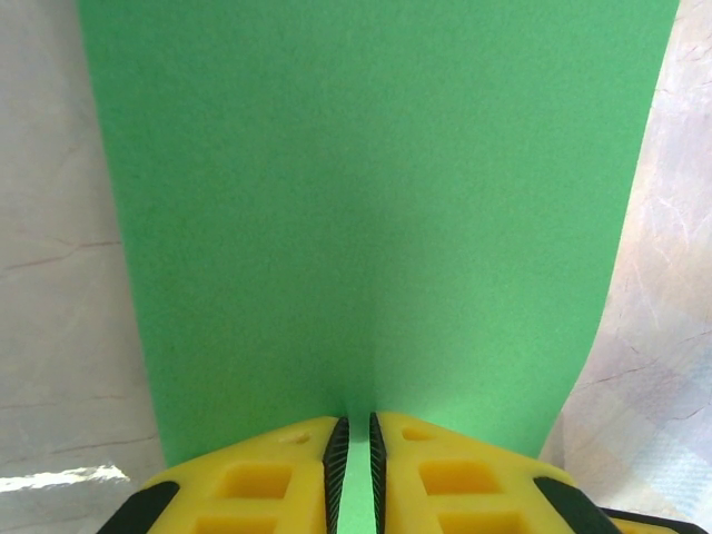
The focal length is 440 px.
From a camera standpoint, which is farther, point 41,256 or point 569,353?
point 569,353

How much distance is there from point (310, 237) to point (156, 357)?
1.17 inches

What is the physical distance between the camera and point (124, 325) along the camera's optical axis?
0.062 metres

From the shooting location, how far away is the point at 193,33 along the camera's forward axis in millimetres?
50

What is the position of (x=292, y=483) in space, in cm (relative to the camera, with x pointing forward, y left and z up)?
(6.3, 0.8, -3.1)

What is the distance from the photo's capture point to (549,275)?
100 millimetres

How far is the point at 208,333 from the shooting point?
68mm

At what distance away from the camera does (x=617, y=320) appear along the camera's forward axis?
0.126m

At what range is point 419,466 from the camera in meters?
0.068

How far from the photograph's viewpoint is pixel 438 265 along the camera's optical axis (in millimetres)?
83

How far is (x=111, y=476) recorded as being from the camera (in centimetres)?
7.2

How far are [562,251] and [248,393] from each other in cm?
7.4

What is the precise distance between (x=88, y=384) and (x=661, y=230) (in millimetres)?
134

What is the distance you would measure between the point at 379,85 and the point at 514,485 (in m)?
0.060

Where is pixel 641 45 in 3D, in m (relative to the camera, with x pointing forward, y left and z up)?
(0.083, -0.056, 0.043)

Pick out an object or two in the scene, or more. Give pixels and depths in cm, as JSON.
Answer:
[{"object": "sheet", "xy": [367, 200], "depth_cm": 7.0}]

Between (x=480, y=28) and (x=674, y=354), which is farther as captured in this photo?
(x=674, y=354)

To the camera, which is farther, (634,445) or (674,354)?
(634,445)
